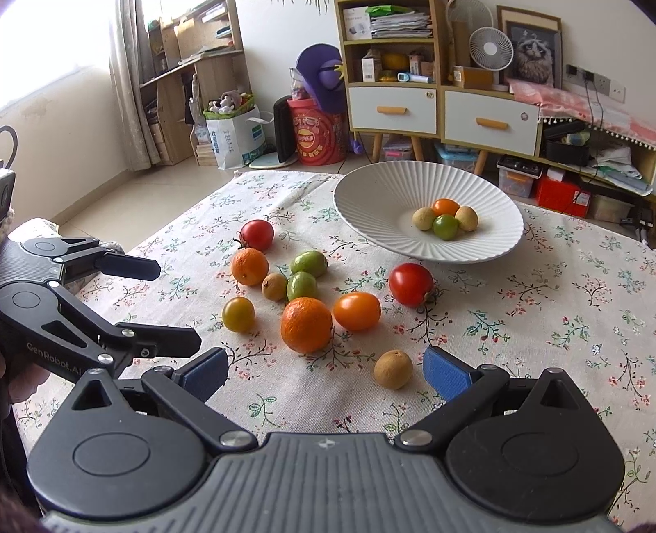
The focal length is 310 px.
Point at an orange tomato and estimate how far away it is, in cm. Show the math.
Location: (356, 311)
Endpoints: (352, 292), (361, 330)
Span in the image = sqrt((361 - 352)**2 + (330 - 292)**2) = 39 px
Actual span ~ 3.0 cm
Depth = focal length * actual span / span in the image = 310 * 3.0 / 39 = 23.8 cm
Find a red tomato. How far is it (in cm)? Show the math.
Location: (411, 282)
Endpoints: (394, 267), (425, 298)
Span in the image = sqrt((425 - 394)**2 + (298 - 267)**2) = 44 px
Actual span ~ 3.6 cm
Depth = focal length * actual span / span in the image = 310 * 3.6 / 44 = 25.4 cm
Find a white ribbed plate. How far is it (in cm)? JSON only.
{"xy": [376, 199], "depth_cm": 34.3}
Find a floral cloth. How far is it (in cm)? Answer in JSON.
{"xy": [570, 300], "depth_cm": 22.1}
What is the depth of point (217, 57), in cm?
133.5
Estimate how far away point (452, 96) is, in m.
0.877
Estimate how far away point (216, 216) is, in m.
0.438
